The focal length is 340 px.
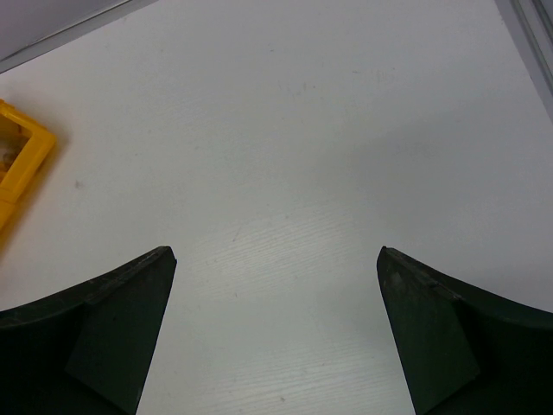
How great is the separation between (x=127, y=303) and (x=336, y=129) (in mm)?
365

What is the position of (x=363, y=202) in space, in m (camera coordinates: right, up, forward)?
(0.106, 0.004, 0.402)

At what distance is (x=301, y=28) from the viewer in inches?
18.12

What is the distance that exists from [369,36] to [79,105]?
45.1 centimetres

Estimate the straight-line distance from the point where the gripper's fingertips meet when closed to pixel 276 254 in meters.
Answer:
0.273

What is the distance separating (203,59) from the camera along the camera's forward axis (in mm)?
493

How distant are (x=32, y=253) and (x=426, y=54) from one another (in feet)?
2.043

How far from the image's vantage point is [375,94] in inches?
16.52

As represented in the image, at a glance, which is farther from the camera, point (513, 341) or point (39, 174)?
point (39, 174)

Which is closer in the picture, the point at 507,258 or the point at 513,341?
the point at 513,341

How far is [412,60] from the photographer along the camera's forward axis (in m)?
0.415

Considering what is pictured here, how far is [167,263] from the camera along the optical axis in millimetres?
142

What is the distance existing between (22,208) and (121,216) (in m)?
0.190

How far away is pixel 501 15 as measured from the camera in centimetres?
39.9

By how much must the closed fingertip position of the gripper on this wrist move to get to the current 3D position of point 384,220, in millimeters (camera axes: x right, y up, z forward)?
(128, 5, 244)

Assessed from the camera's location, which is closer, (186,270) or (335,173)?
(335,173)

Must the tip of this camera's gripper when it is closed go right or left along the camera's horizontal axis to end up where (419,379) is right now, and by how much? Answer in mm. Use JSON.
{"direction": "right", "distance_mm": 45}

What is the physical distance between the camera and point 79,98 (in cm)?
54.3

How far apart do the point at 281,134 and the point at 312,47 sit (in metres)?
0.126

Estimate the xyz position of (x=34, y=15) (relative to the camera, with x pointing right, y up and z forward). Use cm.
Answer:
(-39.5, 31.3, 55.5)

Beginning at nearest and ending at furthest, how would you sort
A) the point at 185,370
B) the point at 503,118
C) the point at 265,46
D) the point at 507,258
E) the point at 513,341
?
the point at 513,341, the point at 507,258, the point at 503,118, the point at 185,370, the point at 265,46

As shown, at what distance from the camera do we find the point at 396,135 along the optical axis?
0.405 m

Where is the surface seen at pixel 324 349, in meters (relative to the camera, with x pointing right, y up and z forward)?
(0.058, -0.164, 0.387)

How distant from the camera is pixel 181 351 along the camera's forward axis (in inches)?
16.95

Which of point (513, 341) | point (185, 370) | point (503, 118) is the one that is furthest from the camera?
point (185, 370)

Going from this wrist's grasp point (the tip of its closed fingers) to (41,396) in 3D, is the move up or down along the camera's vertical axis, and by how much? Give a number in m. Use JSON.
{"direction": "down", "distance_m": 0.019}

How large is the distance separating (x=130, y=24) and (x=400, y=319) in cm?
60.2
